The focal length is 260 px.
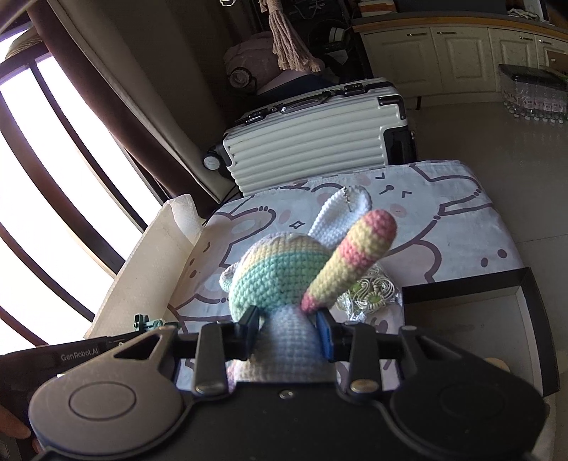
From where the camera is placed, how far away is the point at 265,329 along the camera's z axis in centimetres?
11.4

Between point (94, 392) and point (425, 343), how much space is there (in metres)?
0.098

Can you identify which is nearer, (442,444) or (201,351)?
(442,444)

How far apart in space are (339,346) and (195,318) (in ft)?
1.288

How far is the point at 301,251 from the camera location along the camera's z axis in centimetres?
12.6

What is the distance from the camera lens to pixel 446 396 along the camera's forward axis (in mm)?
46

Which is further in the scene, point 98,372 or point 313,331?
point 313,331

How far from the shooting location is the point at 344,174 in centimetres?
54.5

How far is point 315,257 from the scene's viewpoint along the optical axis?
12.6cm

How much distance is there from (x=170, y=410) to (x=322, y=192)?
52.0 centimetres

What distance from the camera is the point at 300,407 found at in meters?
0.050

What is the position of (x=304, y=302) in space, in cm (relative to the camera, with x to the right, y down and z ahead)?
(0.6, 2.6, 11.9)

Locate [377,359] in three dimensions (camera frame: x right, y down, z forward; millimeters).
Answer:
(25, 33, 68)

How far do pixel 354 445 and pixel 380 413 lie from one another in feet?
0.036

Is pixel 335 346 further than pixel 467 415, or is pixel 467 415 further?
pixel 335 346

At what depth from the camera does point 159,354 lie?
2.64 inches

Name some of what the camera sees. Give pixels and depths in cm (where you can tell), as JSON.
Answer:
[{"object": "pastel crochet bunny", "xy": [280, 273], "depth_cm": 12.1}, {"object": "black open box", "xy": [469, 319]}]

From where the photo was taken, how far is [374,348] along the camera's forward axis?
7.5 cm
